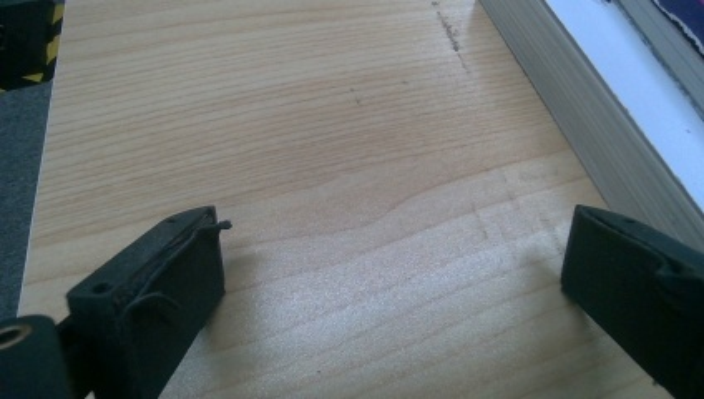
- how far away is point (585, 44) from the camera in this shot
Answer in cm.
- around 10.8 centimetres
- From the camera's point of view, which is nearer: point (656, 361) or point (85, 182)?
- point (656, 361)
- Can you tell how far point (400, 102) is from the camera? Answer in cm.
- around 12.6 centimetres
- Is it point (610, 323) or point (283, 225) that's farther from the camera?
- point (283, 225)
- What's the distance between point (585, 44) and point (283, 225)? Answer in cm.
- around 10.6 centimetres
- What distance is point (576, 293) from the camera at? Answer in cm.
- around 8.7 centimetres
